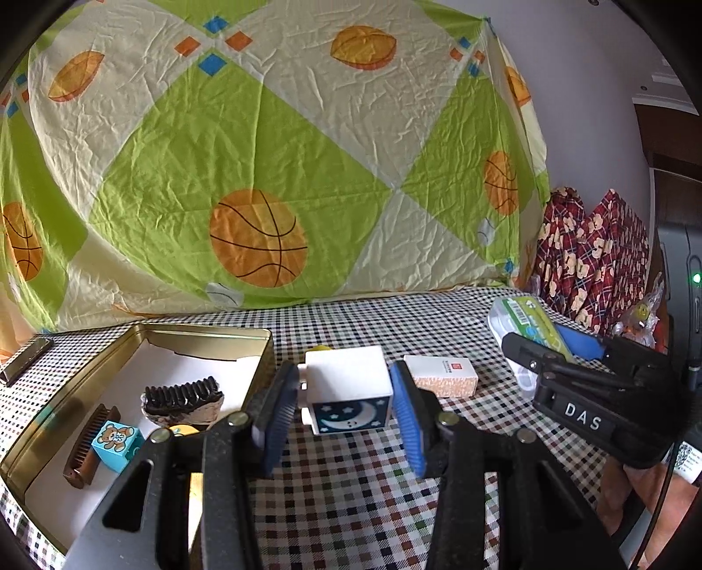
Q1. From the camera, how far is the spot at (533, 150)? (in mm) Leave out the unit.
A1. 519

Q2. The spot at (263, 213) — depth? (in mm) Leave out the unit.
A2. 382

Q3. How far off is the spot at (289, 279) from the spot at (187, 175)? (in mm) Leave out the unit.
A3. 237

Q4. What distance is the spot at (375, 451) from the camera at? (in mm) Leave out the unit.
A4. 191

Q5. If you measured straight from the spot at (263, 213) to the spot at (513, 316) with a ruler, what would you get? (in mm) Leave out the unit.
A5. 356

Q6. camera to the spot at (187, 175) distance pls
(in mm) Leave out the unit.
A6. 318

